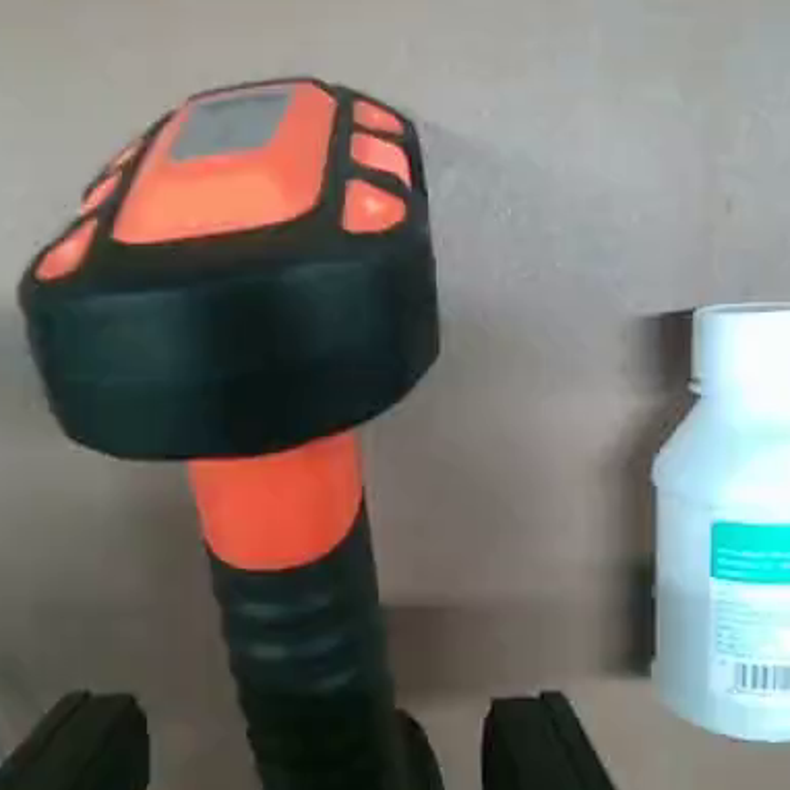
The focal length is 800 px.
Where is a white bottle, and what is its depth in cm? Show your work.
Pixel: (757, 578)
Opposite edges: (758, 305), (758, 739)
Span in the image = 739 - 305 = 434 px
Real span ≈ 10.0 cm
Distance from the camera = focal length * real span / span in the image = 800 * 10.0 / 434 = 18.4 cm
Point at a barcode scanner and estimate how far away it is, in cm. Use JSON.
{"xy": [294, 495], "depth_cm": 13.3}
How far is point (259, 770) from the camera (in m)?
0.162
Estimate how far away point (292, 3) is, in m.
0.187
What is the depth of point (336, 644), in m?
0.145
